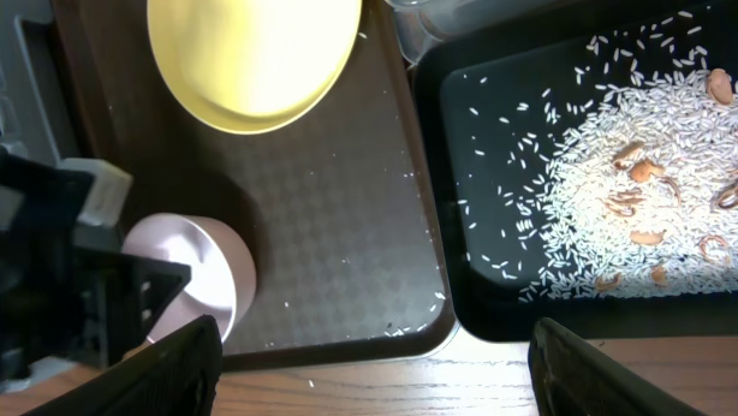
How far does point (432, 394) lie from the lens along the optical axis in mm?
307

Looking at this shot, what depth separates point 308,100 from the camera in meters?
0.295

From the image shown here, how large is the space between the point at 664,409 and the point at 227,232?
1.044 feet

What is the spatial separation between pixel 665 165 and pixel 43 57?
519 mm

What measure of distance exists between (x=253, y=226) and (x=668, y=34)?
316 millimetres

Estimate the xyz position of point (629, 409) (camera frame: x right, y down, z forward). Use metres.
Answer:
(0.042, 0.033, 0.063)

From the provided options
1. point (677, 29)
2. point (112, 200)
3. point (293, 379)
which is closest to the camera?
point (677, 29)

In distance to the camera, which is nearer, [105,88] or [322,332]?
[322,332]

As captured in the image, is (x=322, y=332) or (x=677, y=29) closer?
(x=677, y=29)

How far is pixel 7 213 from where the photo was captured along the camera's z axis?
21.9 cm

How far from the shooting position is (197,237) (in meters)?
0.332

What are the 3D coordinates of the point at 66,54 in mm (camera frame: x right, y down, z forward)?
(-294, -149, 376)

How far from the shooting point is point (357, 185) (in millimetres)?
298

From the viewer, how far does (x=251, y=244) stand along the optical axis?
33.8 centimetres

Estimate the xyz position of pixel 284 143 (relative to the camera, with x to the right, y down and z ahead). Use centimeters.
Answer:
(-6.8, -5.2, 31.3)

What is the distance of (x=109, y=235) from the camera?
1.259 ft

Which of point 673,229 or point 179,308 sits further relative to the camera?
point 179,308

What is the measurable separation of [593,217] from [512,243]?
0.171 feet

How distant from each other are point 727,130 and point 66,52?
0.532 meters

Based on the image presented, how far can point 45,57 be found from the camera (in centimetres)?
37.0

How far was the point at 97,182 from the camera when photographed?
0.830 feet

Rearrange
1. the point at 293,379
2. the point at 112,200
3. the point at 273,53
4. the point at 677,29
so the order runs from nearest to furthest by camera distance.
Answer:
the point at 677,29, the point at 112,200, the point at 273,53, the point at 293,379

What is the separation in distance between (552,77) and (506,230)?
102 mm
